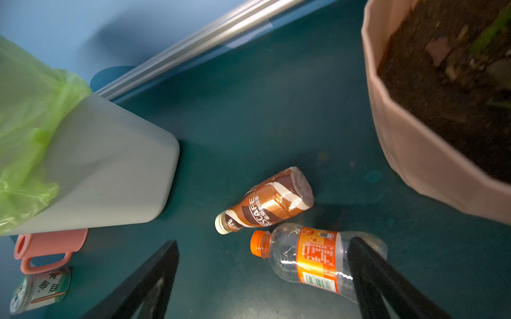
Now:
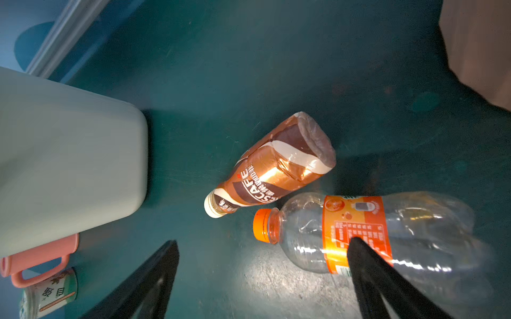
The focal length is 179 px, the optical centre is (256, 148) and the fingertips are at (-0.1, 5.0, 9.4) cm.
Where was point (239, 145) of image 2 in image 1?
[249, 181]
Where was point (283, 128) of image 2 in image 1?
[281, 175]
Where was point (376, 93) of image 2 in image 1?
[345, 164]
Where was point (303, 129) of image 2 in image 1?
[293, 178]
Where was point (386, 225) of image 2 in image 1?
[335, 247]
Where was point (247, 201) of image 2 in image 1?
[250, 222]
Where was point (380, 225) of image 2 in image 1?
[331, 246]
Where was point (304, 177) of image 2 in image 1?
[290, 210]
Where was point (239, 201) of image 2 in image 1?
[243, 221]
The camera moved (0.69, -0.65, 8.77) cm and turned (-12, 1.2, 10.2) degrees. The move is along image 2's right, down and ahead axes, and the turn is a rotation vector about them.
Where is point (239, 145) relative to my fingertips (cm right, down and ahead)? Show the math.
Match in image 1: (249, 181)
Lens distortion: small
With the camera's turn undone = (249, 181) rotated by (12, -1.2, -10.2) degrees = (248, 144)
Shift in x = 248 - 239 = 9 px, too small to triangulate
Depth by eye ~ 24.0 cm
Right of the camera = (x - centre x) * depth / focal length = (239 - 256) * 24.0 / 179 = -2.3 cm
Down from the camera = (y - centre y) * depth / focal length = (145 - 148) * 24.0 / 179 = -0.4 cm
From the fingertips = (right, down, depth) - fingertips = (-2.3, -0.4, 24.0) - (-0.1, 5.0, 9.4) = (-2.2, -5.4, 14.6) cm
Would the fingertips close on that exact spot? no
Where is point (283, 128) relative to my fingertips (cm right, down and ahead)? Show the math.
Match in image 1: (281, 175)
Lens distortion: small
With the camera's turn undone = (281, 175) rotated by (12, -1.2, -10.2) degrees = (278, 133)
Shift in x = 278 - 283 = -5 px, too small to triangulate
Depth by eye ~ 14.2 cm
Right of the camera = (x - centre x) * depth / focal length = (283 - 256) * 14.2 / 179 = 2.1 cm
Down from the camera = (y - centre y) * depth / focal length = (128 - 148) * 14.2 / 179 = -1.6 cm
From the fingertips = (right, down, depth) - fingertips = (2.1, -1.6, 14.2) - (-0.1, 5.0, 9.4) = (2.2, -6.6, 4.8) cm
Would the fingertips close on that exact spot? no
